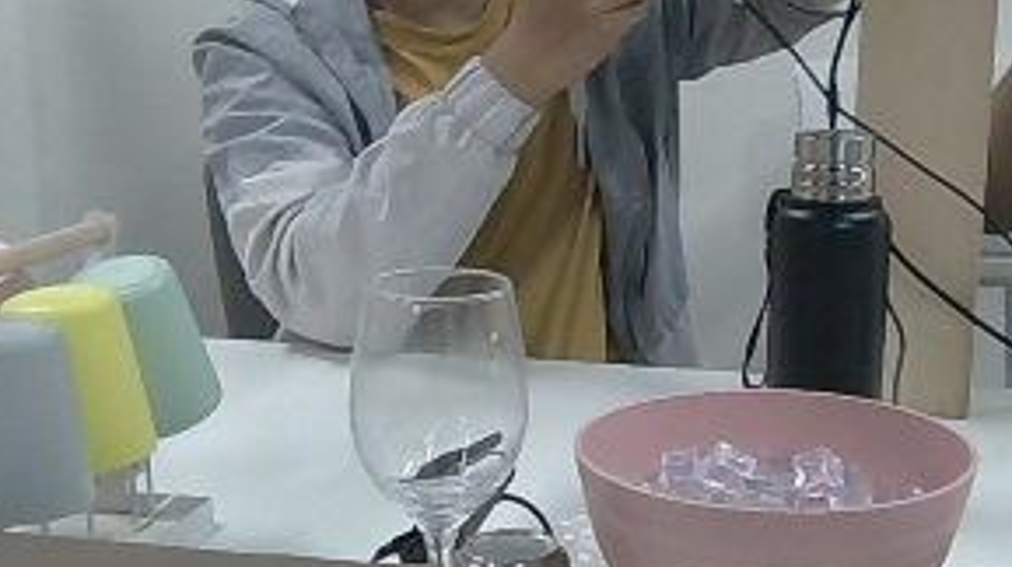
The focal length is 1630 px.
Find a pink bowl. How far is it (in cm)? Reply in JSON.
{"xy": [660, 537], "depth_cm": 72.1}
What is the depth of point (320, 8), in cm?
140.0
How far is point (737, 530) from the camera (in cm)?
70.9
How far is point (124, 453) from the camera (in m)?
0.80
